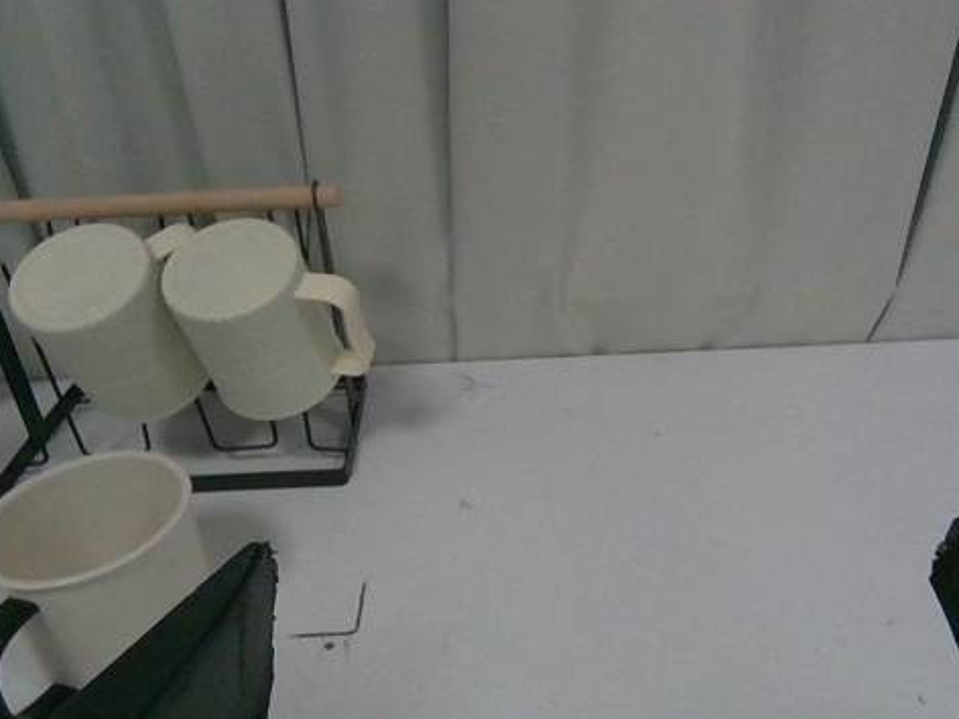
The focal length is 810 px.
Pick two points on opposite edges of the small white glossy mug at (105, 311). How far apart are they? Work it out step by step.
True size ≈ 11.1 cm
Edges: (98, 223), (114, 415)
Size in the image = √((114 − 98)² + (415 − 223)²) = 193 px
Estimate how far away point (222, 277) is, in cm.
43.0
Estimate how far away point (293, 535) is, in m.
0.49
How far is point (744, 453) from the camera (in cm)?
54.5
